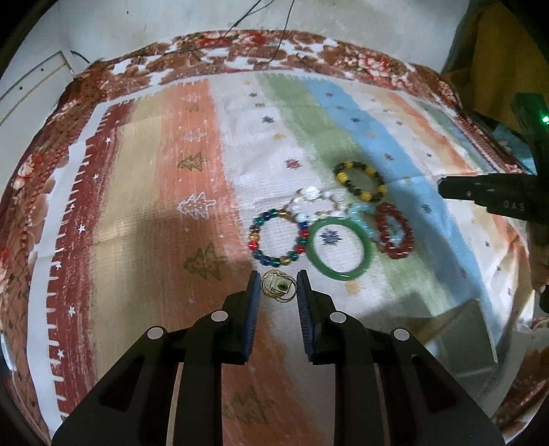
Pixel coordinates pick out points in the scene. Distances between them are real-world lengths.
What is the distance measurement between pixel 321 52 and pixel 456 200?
29.06 inches

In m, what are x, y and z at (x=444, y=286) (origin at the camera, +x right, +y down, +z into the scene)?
(0.223, 0.080, 0.209)

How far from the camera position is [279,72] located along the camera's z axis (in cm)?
47.2

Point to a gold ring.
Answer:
(277, 288)

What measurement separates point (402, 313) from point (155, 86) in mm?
678

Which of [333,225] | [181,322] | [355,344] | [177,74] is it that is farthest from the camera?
[177,74]

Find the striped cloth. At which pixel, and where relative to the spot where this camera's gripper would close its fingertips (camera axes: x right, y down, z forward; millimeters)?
[171, 191], offset (-127, -76, 98)

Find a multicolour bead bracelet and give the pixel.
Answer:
(256, 237)

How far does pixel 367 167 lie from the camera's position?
11.86 inches

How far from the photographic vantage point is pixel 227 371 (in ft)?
0.453

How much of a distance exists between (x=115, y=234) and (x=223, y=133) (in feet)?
0.697

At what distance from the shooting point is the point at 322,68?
1.875 feet

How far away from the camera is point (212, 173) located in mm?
251

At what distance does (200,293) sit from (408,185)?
0.340m

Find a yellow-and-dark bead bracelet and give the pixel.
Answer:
[343,178]

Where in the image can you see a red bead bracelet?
(384, 237)

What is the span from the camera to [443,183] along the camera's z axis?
0.533 ft

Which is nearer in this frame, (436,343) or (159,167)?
(436,343)

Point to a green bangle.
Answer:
(343, 274)

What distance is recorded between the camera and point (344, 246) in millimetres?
223

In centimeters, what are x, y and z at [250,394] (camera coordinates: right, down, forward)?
(-2.2, 13.4, 12.9)

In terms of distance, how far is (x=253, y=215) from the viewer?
0.228 meters

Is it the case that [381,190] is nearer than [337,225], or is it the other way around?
[337,225]
